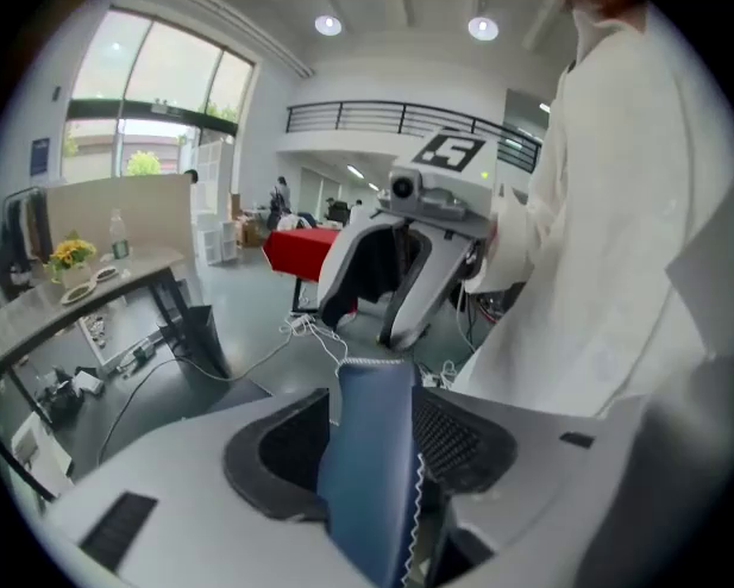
the depth at the surface at (302, 220)? Answer: 2.31 metres
Work out how far the surface at (403, 177) is from the camera's viewpoint. Answer: 0.13 metres
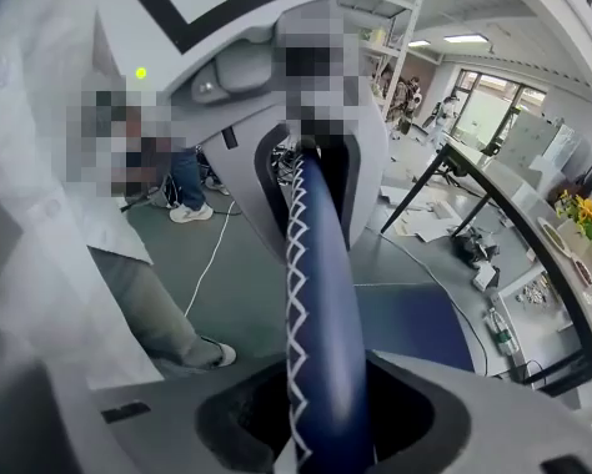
the depth at the surface at (377, 165)? Answer: 0.10 metres
Work out how far the surface at (375, 228) is from the camera's viewpoint. Answer: 1.29 metres
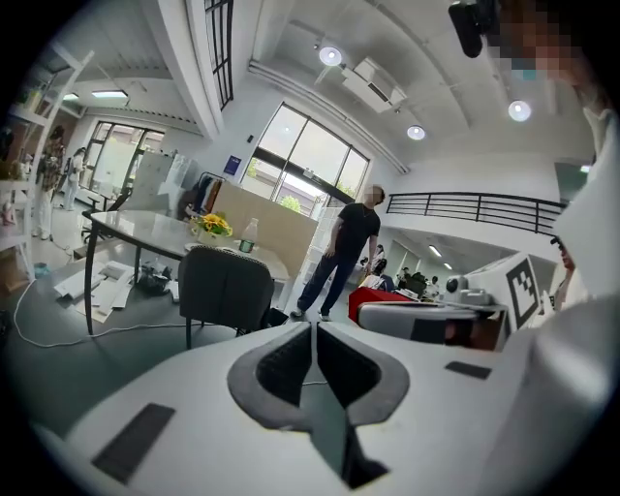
the depth at the surface at (221, 179)? Answer: 2.80 metres
Work out how far the surface at (242, 174) is from the camera's viewpoint. Answer: 3.19 metres
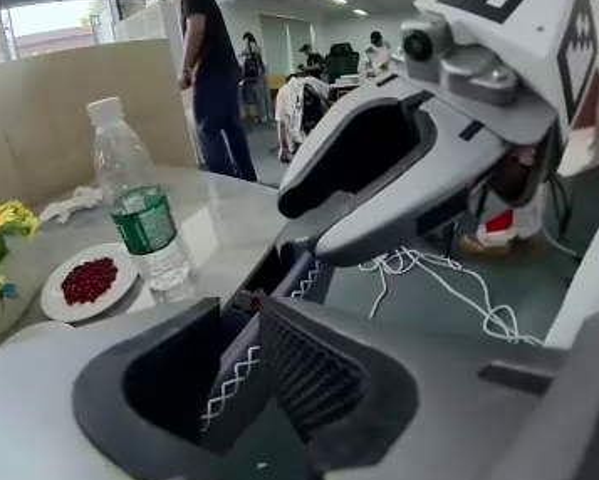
the depth at the surface at (346, 229)? Answer: 0.11 metres
Work out how far the surface at (133, 44) is from the camera's viewpoint. Answer: 0.59 metres
